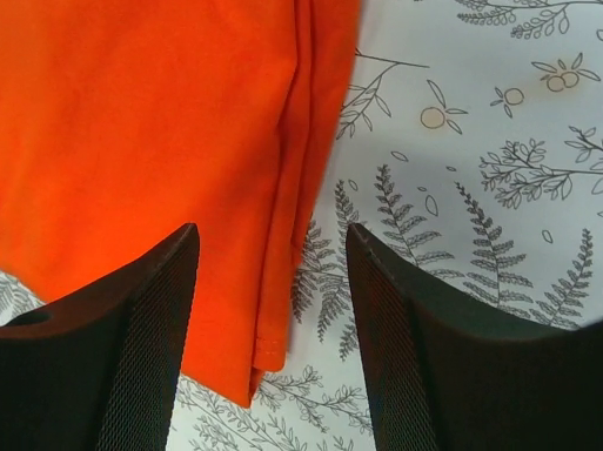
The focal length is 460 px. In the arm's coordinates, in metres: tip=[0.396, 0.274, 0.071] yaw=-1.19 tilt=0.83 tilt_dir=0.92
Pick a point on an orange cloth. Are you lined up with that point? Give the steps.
Orange cloth: at (146, 87)
Going straight down, the gripper lands at: (335, 199)
Gap right in the image ≈ -0.078 m
Gap up in the image ≈ 0.046 m
Image right, in the arm's axes = (cos(yaw), sin(yaw)) = (cos(-1.19), sin(-1.19)) = (0.372, -0.928)
Image up, in the arm's axes = (-sin(yaw), cos(yaw)) = (0.928, 0.372)
Move = gap right × image right + gap up × image up = -0.078 × (0.372, -0.928) + 0.046 × (0.928, 0.372) = (0.014, 0.089) m
Goal = tip + move = (0.396, 0.274) + (0.014, 0.089) = (0.410, 0.363) m
Length of the move = √(0.014² + 0.089²) = 0.090 m
Lined up (within 0.02 m)? 0.090 ≥ 0.02, so no
